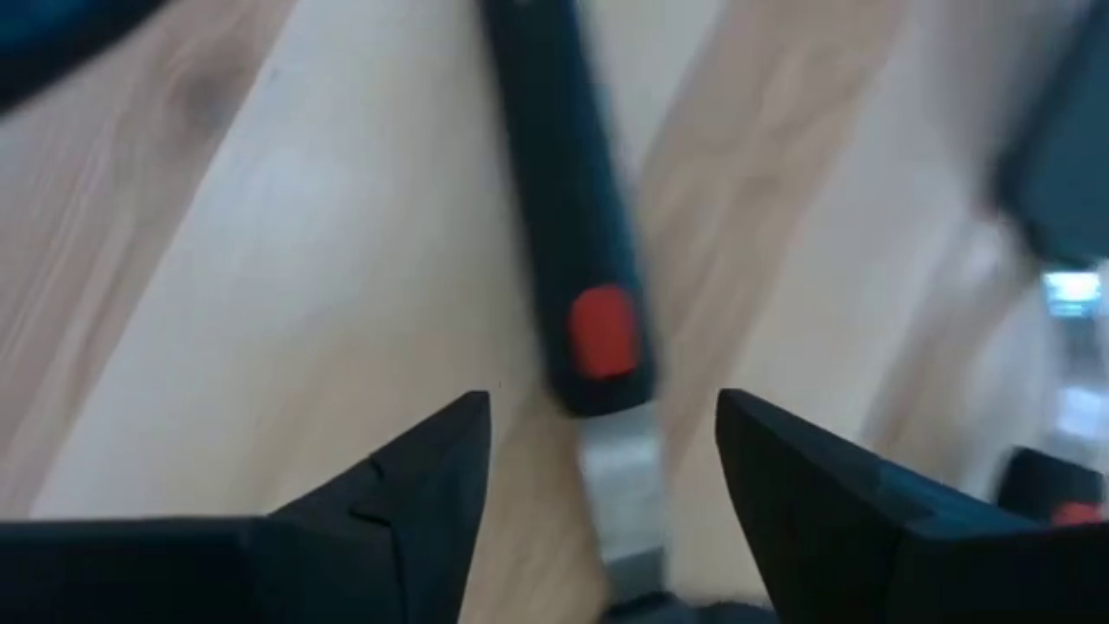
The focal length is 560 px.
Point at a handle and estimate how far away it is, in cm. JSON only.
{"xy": [586, 292], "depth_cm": 12.0}
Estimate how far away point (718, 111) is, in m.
0.146
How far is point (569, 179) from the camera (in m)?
0.120
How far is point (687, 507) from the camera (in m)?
0.153
